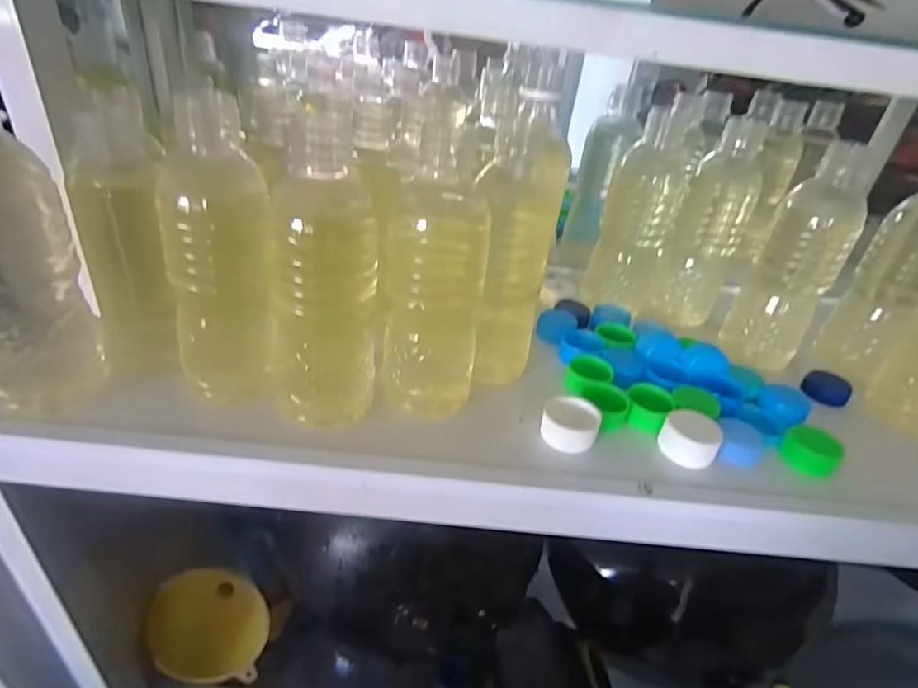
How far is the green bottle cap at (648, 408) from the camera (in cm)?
35.0
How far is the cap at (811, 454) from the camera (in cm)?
33.1
